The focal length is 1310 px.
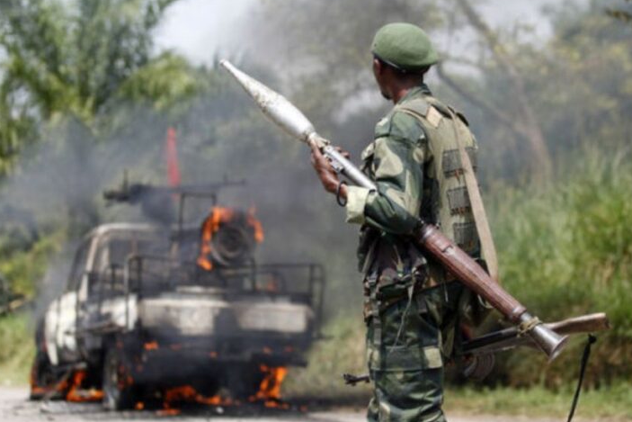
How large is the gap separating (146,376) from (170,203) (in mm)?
2535

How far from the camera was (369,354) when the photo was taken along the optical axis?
4.17 m

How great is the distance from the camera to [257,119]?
20.2m

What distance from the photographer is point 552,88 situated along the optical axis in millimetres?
21658

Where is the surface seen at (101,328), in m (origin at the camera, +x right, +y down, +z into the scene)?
(-1.88, 1.03, 11.55)

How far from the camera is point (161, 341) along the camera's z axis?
36.3 ft

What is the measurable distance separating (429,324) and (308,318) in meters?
7.40

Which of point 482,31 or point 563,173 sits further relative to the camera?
point 482,31

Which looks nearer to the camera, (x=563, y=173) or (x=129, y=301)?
(x=129, y=301)

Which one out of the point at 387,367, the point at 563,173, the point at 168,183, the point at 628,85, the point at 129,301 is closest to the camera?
the point at 387,367

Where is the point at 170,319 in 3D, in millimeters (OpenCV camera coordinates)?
(-1217, 909, 11026)

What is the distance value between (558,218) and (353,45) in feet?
23.1

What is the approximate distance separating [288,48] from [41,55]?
496 centimetres

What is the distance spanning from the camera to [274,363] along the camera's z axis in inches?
459

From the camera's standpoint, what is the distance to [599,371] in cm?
1166

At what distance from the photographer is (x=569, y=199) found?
13709 mm

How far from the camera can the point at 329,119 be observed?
19.5m

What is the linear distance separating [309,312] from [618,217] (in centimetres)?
337

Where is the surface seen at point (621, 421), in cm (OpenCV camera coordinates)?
(242, 166, 1033)

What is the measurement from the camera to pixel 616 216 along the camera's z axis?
12.8 meters

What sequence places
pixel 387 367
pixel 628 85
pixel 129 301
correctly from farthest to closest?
pixel 628 85, pixel 129 301, pixel 387 367

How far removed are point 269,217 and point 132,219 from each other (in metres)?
4.26

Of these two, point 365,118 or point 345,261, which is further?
point 365,118
